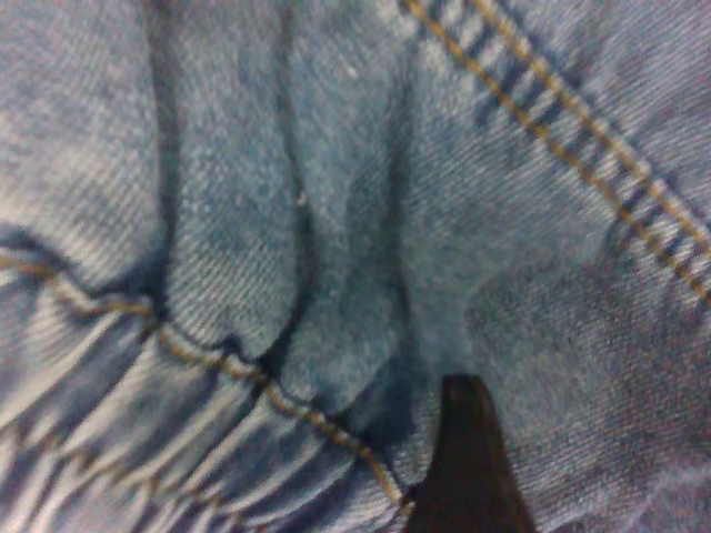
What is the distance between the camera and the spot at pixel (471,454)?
Approximately 9.7 cm
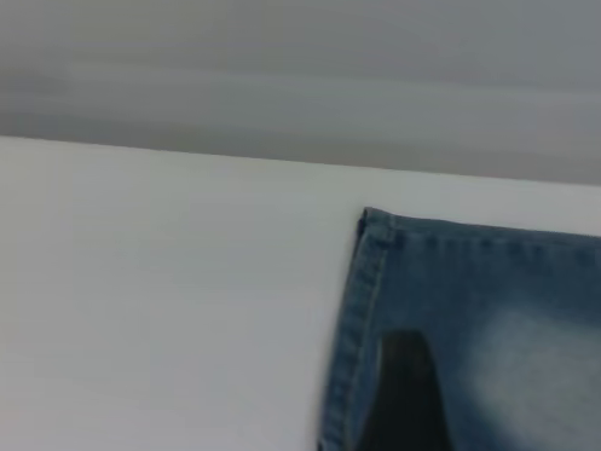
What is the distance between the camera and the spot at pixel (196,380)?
Approximately 43.8 cm
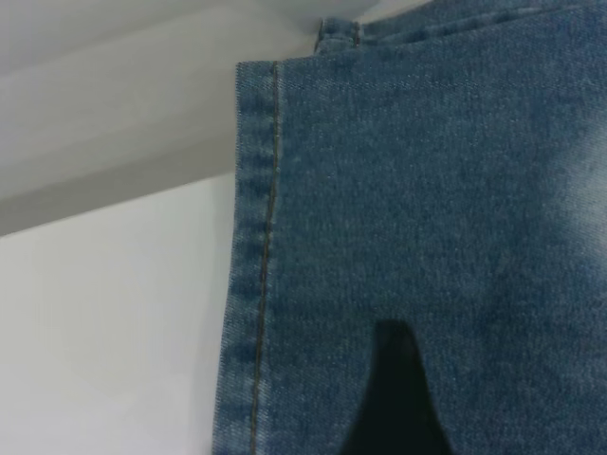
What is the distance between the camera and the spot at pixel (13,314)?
Approximately 25.8 cm
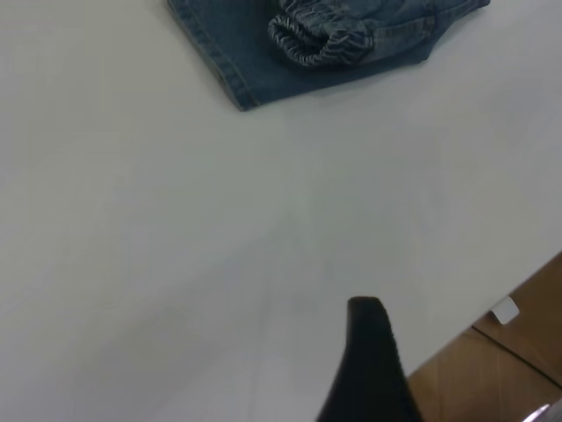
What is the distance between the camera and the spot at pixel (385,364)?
Approximately 9.8 cm
